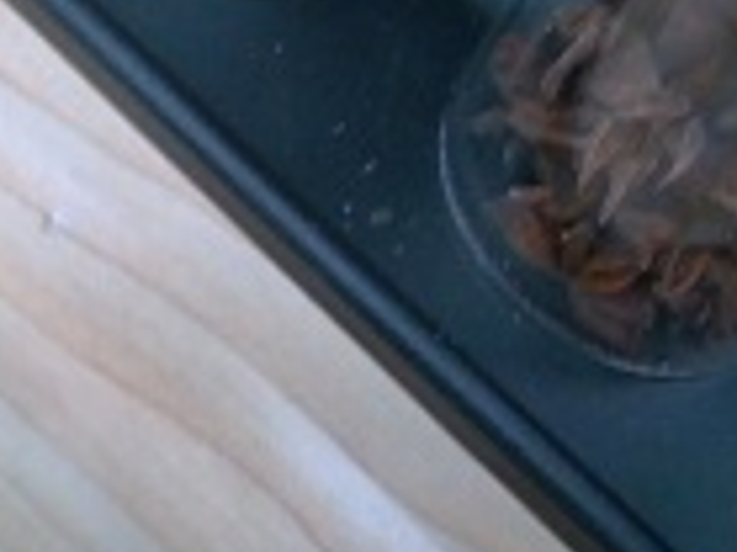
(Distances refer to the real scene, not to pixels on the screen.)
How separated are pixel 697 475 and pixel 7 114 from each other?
118 mm

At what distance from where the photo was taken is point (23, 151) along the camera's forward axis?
0.585ft

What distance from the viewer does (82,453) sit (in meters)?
0.163

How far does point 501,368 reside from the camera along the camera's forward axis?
0.171 meters

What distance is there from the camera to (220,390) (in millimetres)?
173

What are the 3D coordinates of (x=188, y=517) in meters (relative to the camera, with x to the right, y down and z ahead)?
(-0.025, 0.033, 0.164)

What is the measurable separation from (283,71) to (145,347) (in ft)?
0.159

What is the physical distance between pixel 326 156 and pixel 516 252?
3.3cm

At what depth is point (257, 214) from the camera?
166 millimetres

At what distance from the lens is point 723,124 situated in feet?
0.443

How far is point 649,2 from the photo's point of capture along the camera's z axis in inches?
5.24

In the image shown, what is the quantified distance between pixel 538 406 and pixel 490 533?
0.021m

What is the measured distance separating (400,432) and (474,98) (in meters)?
0.052

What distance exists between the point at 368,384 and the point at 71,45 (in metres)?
0.069

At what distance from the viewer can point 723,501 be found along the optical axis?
0.569ft

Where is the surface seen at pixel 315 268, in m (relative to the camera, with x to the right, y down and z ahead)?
(-0.008, -0.001, 0.166)

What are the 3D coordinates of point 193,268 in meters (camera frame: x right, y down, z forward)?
(-0.027, -0.002, 0.179)

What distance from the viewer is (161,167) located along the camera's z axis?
18.4 cm
